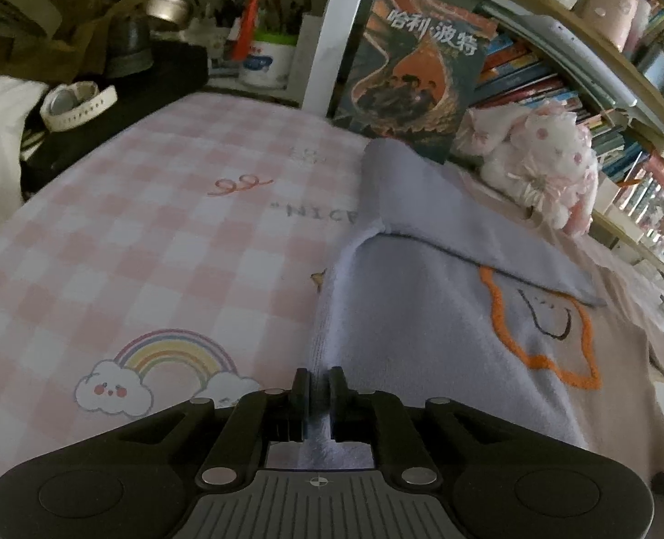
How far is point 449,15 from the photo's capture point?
33.9 centimetres

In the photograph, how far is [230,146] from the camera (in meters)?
0.328

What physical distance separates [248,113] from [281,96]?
14.0cm

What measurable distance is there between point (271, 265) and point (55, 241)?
0.521 ft

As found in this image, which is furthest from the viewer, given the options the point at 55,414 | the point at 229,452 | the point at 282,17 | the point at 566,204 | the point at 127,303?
the point at 282,17

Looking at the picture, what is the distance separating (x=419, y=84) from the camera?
15.44 inches

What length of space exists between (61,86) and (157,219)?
0.247 m

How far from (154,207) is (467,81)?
39.6cm

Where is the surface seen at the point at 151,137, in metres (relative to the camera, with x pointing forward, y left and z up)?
(0.308, 0.190, 0.144)

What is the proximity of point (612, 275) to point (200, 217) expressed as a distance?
1.786 ft

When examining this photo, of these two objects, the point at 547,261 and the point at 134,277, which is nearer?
the point at 134,277

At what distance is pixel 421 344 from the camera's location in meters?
0.186

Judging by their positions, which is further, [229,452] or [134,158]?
[134,158]

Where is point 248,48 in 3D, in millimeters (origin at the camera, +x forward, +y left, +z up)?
(430, 123, 339)

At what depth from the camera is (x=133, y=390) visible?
134 mm

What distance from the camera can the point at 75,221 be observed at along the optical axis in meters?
0.198

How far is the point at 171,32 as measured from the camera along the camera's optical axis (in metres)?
0.429

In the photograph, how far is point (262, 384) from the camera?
0.158 metres

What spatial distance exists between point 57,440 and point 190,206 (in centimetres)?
18.7

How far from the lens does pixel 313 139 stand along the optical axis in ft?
1.279

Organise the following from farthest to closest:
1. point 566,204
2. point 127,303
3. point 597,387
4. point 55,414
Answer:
point 566,204 > point 597,387 > point 127,303 > point 55,414

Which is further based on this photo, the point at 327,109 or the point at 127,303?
the point at 327,109

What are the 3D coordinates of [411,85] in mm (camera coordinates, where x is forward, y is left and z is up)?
(395, -105, 244)
